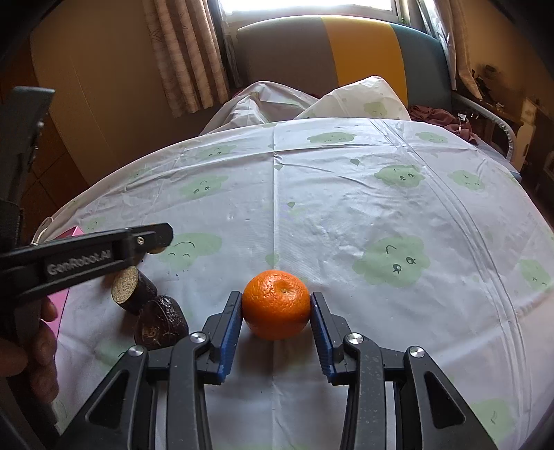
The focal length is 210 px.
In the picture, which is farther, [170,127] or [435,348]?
[170,127]

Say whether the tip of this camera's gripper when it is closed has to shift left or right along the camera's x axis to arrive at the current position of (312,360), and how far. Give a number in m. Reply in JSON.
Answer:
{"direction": "right", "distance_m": 0.020}

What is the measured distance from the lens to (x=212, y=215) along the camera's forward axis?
0.676 ft

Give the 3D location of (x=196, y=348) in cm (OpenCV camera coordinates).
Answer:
(-3.0, 4.0, 6.9)

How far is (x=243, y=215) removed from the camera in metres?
0.197

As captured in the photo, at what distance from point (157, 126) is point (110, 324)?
1.247 meters

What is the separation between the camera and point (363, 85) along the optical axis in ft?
1.294

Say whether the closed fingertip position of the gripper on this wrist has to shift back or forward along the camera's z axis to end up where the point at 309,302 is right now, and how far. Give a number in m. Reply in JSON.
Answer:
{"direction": "back", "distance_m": 0.018}

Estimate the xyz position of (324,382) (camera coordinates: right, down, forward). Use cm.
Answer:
(2.7, 7.7, 9.7)

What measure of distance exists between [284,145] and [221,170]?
9.5 cm

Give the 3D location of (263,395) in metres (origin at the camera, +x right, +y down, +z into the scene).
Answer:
(-0.007, 0.086, 0.097)

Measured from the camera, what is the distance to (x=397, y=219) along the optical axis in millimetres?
162

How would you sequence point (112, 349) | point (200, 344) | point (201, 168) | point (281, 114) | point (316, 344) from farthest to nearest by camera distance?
point (281, 114), point (201, 168), point (112, 349), point (316, 344), point (200, 344)

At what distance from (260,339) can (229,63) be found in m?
1.119

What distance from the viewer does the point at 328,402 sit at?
88 mm

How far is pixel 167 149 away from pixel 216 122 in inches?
12.28

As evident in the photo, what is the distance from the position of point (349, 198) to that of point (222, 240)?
0.399 feet

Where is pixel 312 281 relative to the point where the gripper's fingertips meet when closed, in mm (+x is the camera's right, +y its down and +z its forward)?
(24, -10, 13)

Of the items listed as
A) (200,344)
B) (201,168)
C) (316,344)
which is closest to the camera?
(200,344)

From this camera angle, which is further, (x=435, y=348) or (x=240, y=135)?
(x=240, y=135)

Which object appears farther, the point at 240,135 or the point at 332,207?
the point at 240,135

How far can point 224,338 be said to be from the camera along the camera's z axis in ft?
0.259

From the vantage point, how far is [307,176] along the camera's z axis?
0.720ft

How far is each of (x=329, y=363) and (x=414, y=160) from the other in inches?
10.30

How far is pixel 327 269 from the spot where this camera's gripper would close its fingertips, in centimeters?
4.3

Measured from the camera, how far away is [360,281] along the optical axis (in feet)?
0.441

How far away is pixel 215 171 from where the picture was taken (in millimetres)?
263
